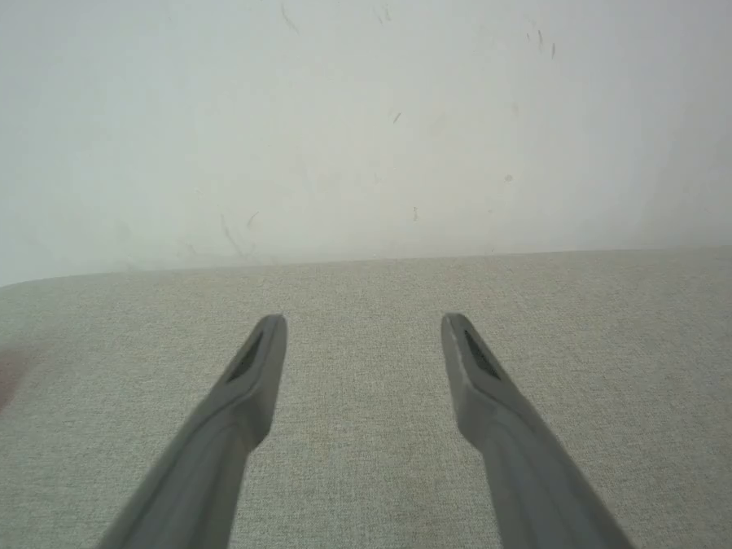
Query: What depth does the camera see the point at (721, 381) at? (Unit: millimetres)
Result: 259 millimetres.
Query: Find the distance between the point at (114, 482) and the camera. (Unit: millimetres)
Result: 224 millimetres.
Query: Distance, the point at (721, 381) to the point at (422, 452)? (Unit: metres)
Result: 0.216 metres.
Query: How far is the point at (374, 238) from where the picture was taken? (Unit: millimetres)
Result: 586 millimetres.
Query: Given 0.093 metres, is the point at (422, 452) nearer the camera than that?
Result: No.
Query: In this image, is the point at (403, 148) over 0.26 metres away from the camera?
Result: Yes.
